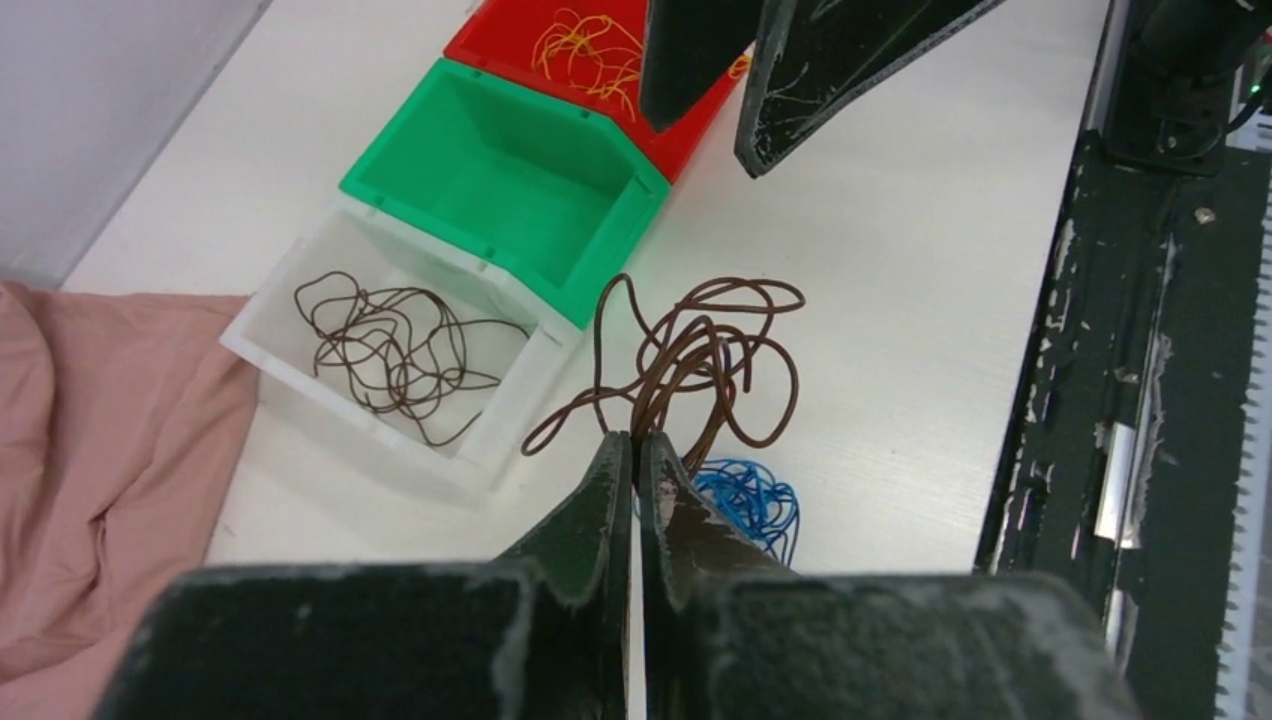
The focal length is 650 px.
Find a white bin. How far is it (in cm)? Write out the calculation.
Location: (359, 243)
Edges: (283, 259), (536, 415)
Size in the image = √((536 - 283)² + (415 - 259)²) = 297 px
Physical size ≈ 18.7 cm
Depth = focal length · physical size / size in the image = 650 · 18.7 / 297 = 40.9 cm
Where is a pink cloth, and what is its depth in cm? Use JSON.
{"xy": [125, 390], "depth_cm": 45.9}
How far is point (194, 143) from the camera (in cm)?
55.8
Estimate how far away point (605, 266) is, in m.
0.424
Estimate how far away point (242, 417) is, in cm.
44.6
